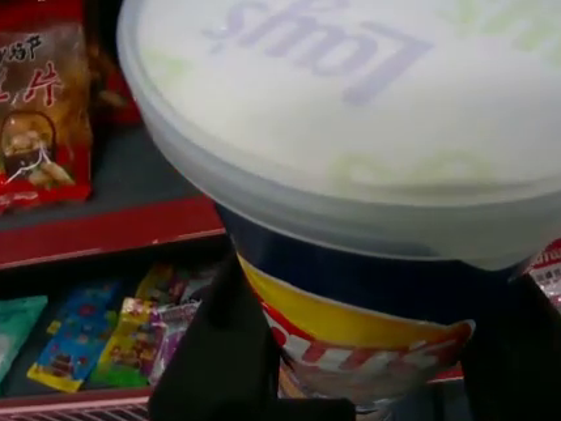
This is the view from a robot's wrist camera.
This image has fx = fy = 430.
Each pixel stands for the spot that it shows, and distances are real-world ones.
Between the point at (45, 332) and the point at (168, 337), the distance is 0.31 m.
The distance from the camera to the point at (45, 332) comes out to 0.90 m.
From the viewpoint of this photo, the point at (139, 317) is 0.84 m away.
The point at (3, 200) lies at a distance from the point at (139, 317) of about 0.41 m.
